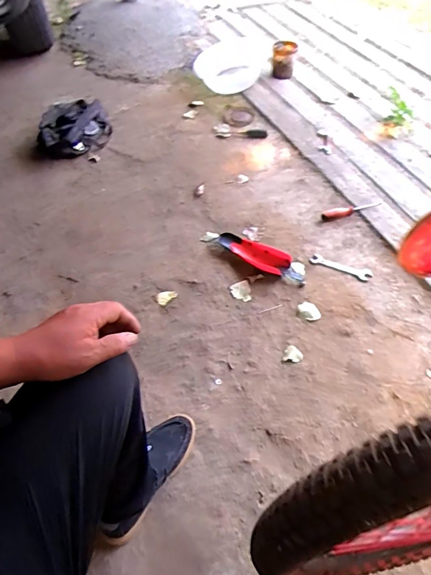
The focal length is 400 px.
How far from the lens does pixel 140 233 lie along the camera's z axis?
1304 mm

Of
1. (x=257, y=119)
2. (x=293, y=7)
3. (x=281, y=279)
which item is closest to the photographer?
(x=281, y=279)

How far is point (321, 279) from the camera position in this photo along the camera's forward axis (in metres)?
1.175

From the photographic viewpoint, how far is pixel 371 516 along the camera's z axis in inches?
10.94

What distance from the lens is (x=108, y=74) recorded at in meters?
1.942

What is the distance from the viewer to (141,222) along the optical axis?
134.0cm

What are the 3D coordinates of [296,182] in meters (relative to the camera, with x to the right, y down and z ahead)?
(0.288, -0.376, 1.440)

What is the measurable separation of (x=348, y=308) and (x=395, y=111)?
0.940m

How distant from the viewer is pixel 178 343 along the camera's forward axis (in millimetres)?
1052

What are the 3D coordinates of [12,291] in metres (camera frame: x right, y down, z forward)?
(-0.584, 0.011, 1.162)

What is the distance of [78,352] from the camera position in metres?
0.424

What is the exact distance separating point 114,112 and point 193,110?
36.5cm

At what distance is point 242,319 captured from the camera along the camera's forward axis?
43.61 inches

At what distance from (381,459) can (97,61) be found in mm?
2317

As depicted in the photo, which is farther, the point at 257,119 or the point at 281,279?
the point at 257,119

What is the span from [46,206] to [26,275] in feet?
0.940

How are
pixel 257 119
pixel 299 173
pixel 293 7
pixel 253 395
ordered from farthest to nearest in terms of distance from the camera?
1. pixel 293 7
2. pixel 257 119
3. pixel 299 173
4. pixel 253 395

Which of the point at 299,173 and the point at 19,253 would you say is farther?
the point at 299,173

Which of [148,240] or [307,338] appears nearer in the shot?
[307,338]

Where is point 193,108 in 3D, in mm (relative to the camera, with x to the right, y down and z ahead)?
(-96, -788, 1774)

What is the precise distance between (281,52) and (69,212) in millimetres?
1168

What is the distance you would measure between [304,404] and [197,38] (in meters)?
1.988

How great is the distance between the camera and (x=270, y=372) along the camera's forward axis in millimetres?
1006
